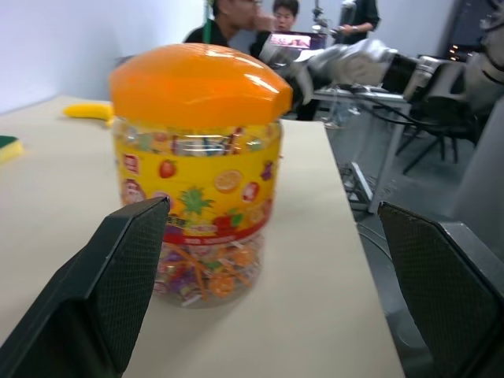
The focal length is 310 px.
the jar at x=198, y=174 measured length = 20.4 cm
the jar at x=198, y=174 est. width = 11.8 cm
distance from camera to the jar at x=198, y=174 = 20.4 cm
